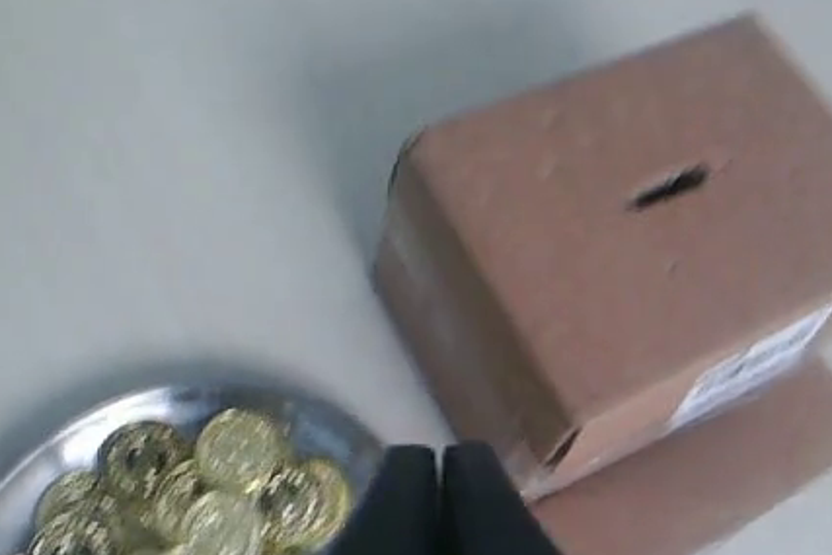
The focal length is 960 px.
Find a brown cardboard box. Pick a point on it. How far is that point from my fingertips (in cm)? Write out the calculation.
Where the fingertips would meet: at (439, 518), depth ≈ 12.0 cm
Brown cardboard box: at (622, 244), depth ≈ 38.4 cm
Forward = object depth - fingertip depth = 38.4 - 12.0 = 26.4 cm
Right of the fingertips ≈ 7.7 cm
Down from the fingertips ≈ -3.6 cm
Distance = sqrt(forward^2 + right^2 + down^2) = sqrt(26.4^2 + 7.7^2 + (-3.6)^2) = 27.7 cm
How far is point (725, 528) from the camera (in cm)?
44.4
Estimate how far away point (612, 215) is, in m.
0.39
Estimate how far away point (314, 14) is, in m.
0.55
